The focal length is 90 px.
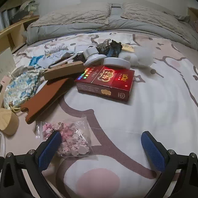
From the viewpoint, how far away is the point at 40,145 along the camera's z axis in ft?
0.23

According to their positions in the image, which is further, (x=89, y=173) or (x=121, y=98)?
(x=121, y=98)

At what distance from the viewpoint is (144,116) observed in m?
0.12

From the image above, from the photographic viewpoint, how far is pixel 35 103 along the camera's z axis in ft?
0.38

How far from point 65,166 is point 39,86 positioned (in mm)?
159

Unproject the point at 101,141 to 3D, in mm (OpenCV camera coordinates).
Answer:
(3, 49, 100)

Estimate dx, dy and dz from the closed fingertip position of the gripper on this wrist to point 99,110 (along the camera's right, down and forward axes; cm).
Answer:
(-0.4, -2.9, 0.1)

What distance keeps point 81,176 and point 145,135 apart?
8.3 centimetres

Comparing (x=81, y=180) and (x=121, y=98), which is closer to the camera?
(x=81, y=180)

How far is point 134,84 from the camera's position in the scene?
0.15m

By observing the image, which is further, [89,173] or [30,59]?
[30,59]

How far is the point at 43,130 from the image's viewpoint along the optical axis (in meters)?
0.11

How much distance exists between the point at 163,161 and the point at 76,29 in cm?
78.7

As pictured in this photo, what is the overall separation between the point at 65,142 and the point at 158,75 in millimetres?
210

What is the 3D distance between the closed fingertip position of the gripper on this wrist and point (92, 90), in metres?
0.06

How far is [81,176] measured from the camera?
0.07 metres

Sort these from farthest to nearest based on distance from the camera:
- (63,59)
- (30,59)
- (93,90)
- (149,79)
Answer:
(30,59)
(63,59)
(149,79)
(93,90)

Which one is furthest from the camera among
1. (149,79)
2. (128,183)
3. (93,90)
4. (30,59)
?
(30,59)

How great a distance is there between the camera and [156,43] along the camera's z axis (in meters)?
0.31

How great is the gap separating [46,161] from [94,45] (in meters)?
0.31

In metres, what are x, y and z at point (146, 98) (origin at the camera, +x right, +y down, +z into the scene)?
(0.074, -0.002, 0.134)

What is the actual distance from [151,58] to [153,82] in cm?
4.9

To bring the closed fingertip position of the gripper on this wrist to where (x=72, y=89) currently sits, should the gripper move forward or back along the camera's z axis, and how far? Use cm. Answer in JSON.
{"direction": "forward", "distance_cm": 3.3}

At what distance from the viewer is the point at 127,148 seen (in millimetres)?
91

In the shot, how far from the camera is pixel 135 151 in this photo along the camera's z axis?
0.09 m

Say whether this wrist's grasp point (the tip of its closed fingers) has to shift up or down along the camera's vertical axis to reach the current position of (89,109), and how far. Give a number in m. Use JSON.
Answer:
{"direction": "up", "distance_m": 0.030}

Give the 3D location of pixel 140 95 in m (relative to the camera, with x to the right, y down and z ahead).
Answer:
(0.065, -0.006, 0.138)
